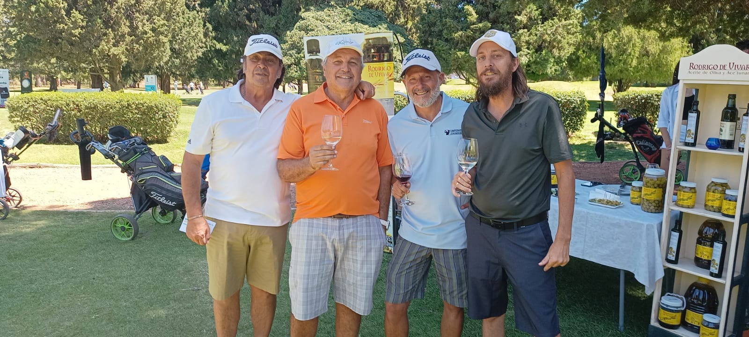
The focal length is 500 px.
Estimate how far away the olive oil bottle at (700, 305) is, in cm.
347.9
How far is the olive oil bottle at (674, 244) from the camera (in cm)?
350.8
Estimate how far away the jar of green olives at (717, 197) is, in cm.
332.0
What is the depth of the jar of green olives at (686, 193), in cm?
341.8
